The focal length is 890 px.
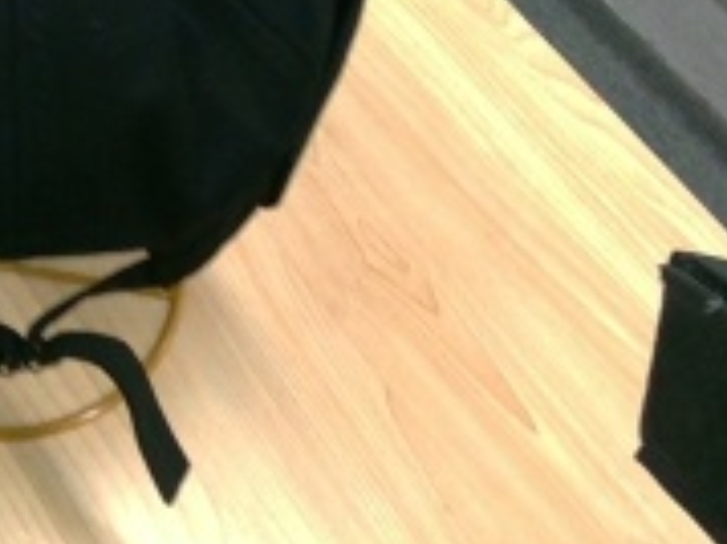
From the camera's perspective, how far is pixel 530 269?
0.481 meters

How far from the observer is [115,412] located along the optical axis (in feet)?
1.221

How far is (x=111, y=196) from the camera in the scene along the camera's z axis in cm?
19.7

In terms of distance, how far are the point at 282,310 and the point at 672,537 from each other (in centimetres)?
21.1

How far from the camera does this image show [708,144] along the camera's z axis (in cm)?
144.8

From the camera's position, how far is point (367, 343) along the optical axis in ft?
1.410

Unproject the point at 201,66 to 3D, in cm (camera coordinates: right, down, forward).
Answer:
(-3.9, -4.9, 20.7)

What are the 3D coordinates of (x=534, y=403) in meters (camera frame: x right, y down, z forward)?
(0.080, 0.064, 0.448)

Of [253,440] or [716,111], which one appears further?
[716,111]

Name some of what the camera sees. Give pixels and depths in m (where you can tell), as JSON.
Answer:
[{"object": "strap", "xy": [131, 387], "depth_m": 0.260}, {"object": "yellow ring", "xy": [50, 412]}]

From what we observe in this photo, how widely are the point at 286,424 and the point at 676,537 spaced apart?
0.635 feet

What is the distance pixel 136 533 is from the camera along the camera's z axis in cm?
35.5

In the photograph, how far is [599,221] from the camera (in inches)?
20.10

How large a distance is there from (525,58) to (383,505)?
0.288m

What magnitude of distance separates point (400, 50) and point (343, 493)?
0.846 ft

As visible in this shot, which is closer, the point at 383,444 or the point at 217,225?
the point at 217,225

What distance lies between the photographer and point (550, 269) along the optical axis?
19.09 inches

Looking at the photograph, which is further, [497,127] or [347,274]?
[497,127]
